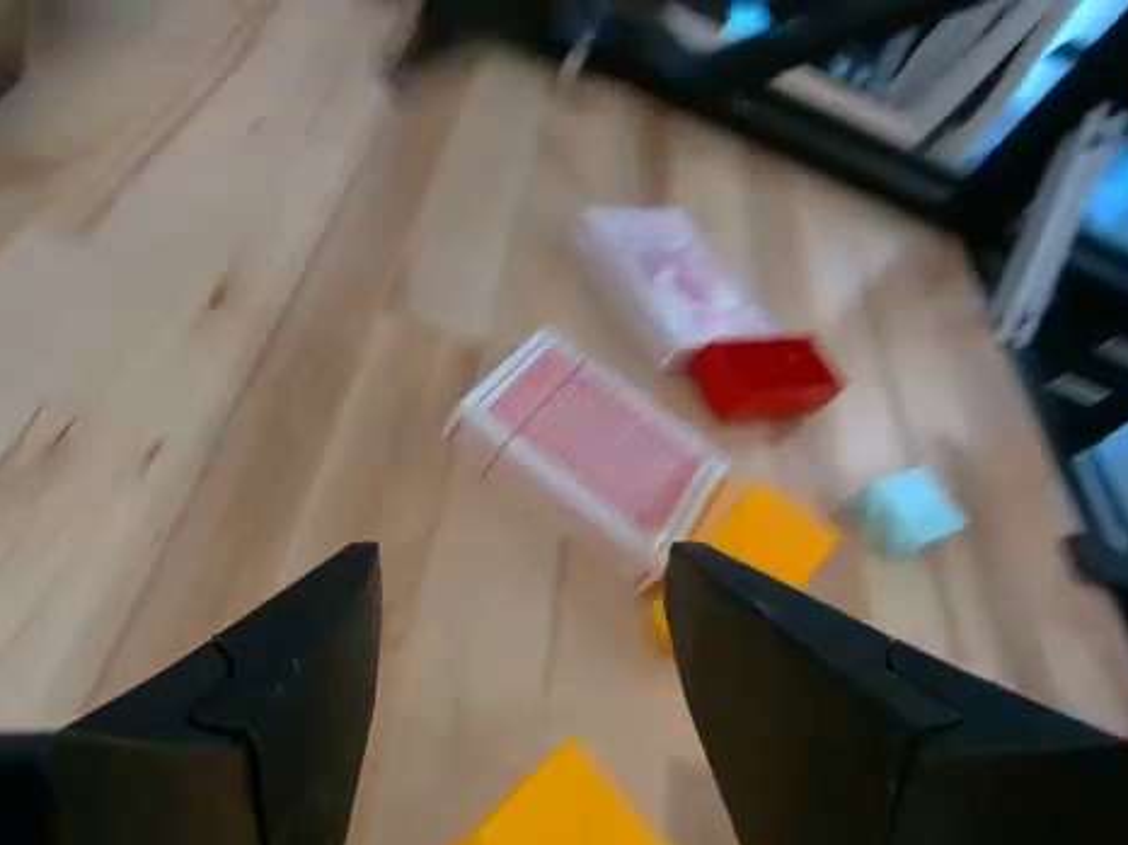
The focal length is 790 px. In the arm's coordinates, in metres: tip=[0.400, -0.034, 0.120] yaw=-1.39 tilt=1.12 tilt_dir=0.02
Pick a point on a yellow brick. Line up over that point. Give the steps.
Yellow brick: pixel (565, 824)
Going straight down, the gripper lands at: (349, 841)
Error right in the picture ≈ 0.046 m
Error up in the picture ≈ 0.000 m
Picture right, in the arm's axes = (cos(yaw), sin(yaw)) = (cos(-1.39), sin(-1.39)) = (0.180, -0.984)
Picture up, in the arm's axes = (-sin(yaw), cos(yaw)) = (0.984, 0.180)
Move = error right * picture right + error up * picture up = 0.046 * (0.180, -0.984) + 0.000 * (0.984, 0.180) = (0.008, -0.045) m
Goal = tip + move = (0.400, -0.034) + (0.008, -0.045) = (0.408, -0.079) m
Length of the move = sqrt(0.008^2 + (-0.045)^2) = 0.046 m
Lined up already (within 0.02 m)? 0.046 >= 0.02, so no
